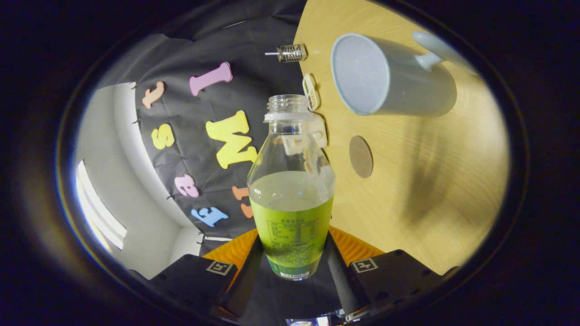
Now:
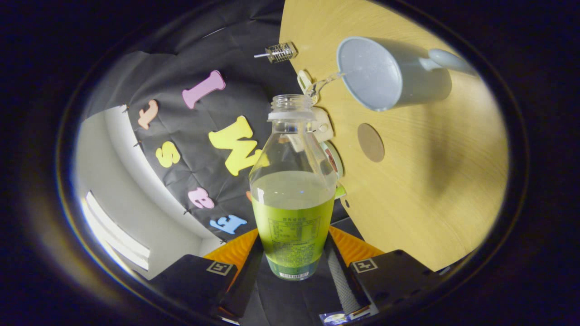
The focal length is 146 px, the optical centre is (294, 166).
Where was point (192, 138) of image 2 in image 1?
[189, 125]
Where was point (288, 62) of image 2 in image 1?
[297, 64]
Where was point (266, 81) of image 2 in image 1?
[272, 80]
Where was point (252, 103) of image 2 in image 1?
[253, 99]
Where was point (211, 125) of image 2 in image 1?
[210, 114]
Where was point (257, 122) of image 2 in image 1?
[255, 119]
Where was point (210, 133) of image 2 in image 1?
[208, 122]
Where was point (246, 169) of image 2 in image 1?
[236, 164]
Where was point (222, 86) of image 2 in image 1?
[229, 78]
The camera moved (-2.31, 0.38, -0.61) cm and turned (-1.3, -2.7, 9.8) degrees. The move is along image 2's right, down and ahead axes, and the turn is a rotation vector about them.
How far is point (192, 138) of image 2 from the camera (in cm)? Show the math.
In image 1: (189, 125)
Lens distortion: too large to triangulate
Depth ≈ 72.8 cm
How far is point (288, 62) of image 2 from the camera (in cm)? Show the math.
In image 1: (297, 64)
Lens distortion: too large to triangulate
Depth ≈ 56.1 cm
